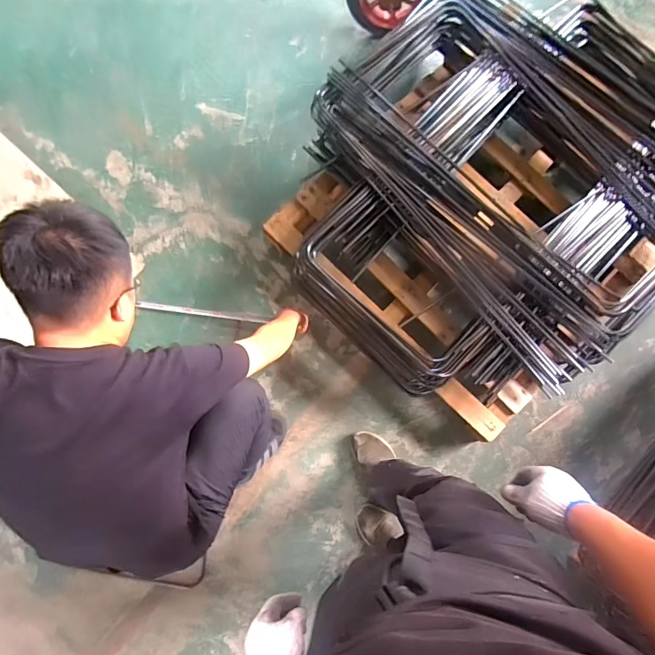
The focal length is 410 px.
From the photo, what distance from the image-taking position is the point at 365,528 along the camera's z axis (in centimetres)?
126.3

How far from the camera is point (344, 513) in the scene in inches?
51.64

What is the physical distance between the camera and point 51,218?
726mm

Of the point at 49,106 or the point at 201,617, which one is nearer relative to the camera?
the point at 201,617

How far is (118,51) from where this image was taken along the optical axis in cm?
167.2

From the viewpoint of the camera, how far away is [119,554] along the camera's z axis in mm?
901

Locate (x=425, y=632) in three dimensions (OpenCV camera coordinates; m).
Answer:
(0.074, 0.231, 0.284)

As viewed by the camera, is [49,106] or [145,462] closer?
[145,462]

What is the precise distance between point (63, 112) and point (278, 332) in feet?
4.047

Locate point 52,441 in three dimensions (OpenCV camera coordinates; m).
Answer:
(-0.461, 0.198, 0.724)

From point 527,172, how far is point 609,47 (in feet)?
1.281

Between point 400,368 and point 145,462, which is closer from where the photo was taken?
point 145,462

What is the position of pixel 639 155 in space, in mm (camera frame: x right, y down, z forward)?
(911, -494, 1179)

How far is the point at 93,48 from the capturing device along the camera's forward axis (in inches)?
66.24

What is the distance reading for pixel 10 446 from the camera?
0.726 m

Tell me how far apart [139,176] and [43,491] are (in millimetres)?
1178

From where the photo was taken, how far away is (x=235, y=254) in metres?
1.529

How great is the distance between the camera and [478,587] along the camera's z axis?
36.0 cm

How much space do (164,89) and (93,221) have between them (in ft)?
3.659

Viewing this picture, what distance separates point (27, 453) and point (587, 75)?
5.475ft

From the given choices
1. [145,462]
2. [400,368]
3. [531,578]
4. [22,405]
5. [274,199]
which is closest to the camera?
[531,578]

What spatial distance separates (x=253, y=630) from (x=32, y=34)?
2.112 m

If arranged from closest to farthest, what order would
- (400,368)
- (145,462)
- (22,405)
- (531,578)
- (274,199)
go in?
1. (531,578)
2. (22,405)
3. (145,462)
4. (400,368)
5. (274,199)
